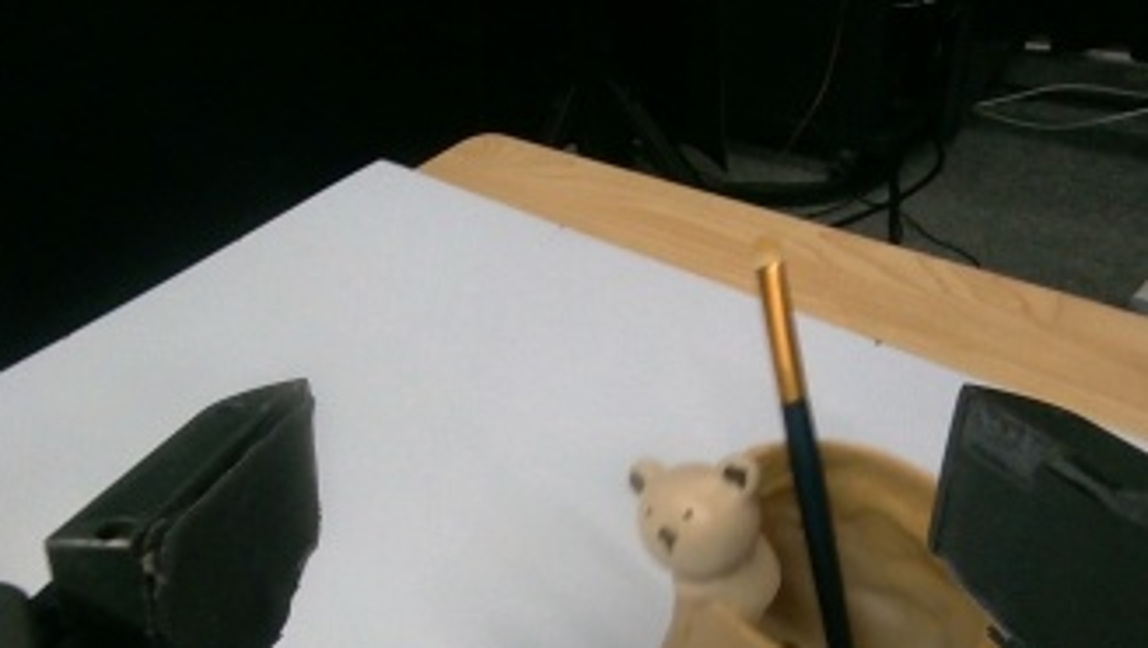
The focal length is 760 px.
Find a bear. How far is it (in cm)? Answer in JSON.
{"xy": [705, 541], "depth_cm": 16.4}
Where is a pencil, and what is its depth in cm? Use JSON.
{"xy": [810, 485], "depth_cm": 19.8}
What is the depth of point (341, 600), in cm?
28.9
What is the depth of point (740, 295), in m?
0.375
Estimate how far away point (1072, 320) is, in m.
0.345
